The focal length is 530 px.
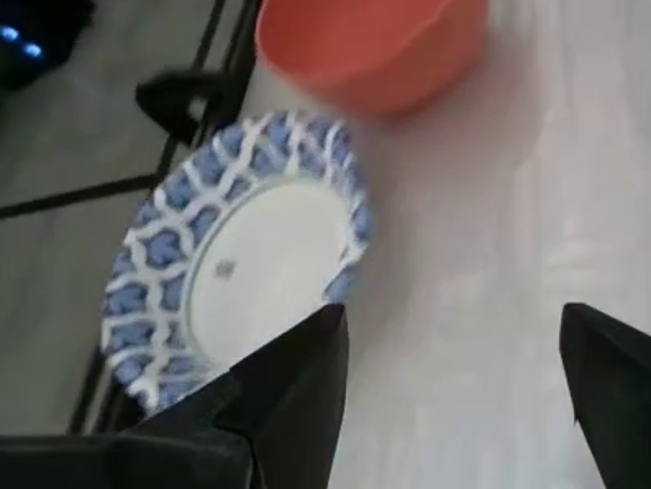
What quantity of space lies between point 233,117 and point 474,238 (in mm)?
259

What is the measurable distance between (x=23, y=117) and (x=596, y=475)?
3.554 metres

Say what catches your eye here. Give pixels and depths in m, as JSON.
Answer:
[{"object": "patterned bowl", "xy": [228, 266], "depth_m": 0.379}]

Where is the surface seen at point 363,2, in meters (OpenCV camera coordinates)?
(0.028, -0.175, 0.382)

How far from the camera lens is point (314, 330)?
0.093 metres

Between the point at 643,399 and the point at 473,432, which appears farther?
the point at 473,432

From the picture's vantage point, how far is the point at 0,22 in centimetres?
295.0

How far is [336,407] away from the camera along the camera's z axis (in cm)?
9.7

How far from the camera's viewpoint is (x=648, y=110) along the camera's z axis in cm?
26.0

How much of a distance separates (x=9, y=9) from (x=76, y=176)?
45.24 inches

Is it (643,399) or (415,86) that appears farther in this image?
(415,86)

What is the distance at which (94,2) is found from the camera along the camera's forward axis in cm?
349.8

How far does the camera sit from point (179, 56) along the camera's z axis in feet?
8.307

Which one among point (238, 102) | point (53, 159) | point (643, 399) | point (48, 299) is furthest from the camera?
point (53, 159)

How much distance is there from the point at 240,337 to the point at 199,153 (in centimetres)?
12.9

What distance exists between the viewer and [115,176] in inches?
91.22

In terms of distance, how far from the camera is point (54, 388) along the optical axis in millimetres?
1877

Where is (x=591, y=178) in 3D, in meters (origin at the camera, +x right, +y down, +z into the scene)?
(0.140, -0.035, 0.262)
